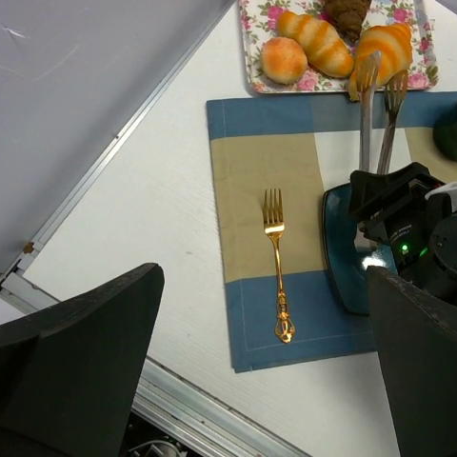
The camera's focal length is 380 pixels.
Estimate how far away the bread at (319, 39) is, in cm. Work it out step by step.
Physical size ≈ 5.2 cm
Edge pixels: (307, 53), (332, 27)
Size in the image = √((332 − 307)² + (53 − 27)²) = 36 px
Depth = focal length × physical size / size in the image = 380 × 5.2 / 36 = 54.9 cm
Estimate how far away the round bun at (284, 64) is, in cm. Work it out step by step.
Physical size ≈ 6.2 cm
Edge pixels: (284, 38), (284, 84)
Size in the image = 84 − 38 = 46 px
Depth = focal length × physical size / size in the image = 380 × 6.2 / 46 = 51.2 cm
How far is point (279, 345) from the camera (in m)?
0.49
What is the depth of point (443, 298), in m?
0.31
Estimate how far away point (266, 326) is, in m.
0.49
